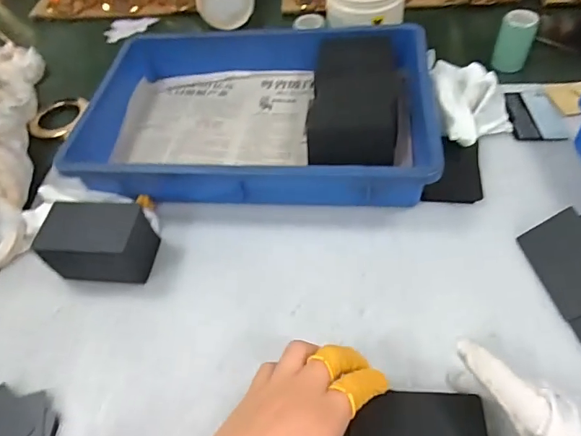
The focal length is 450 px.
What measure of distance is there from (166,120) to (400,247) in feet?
1.02

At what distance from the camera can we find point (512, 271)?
391mm

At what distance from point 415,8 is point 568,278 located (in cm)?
49.0

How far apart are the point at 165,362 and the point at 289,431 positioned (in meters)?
0.16

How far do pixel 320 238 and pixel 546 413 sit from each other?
0.772 feet

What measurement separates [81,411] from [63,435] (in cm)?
2.0

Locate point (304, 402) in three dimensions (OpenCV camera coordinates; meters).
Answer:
(0.008, 0.104, 0.253)

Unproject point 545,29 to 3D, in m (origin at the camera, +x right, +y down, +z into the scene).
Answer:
(0.373, -0.275, 0.657)

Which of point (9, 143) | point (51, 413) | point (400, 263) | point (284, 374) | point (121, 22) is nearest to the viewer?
point (284, 374)

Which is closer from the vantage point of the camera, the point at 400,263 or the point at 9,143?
the point at 400,263

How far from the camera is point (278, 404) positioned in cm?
25.5

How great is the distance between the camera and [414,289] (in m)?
0.39

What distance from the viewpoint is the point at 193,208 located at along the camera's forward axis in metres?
0.46

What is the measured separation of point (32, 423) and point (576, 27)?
786 mm

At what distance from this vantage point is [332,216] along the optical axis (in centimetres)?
45.1

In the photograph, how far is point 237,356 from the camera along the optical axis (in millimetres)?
365

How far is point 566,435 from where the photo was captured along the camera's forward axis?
0.784 ft

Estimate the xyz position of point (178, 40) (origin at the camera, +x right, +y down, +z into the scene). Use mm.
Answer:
(-140, -221, 561)

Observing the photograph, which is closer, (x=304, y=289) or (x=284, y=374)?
(x=284, y=374)

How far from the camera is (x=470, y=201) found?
0.44m

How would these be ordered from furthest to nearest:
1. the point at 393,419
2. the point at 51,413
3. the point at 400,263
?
the point at 400,263 > the point at 51,413 > the point at 393,419

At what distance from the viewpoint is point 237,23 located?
2.174 feet

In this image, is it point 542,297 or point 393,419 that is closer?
point 393,419
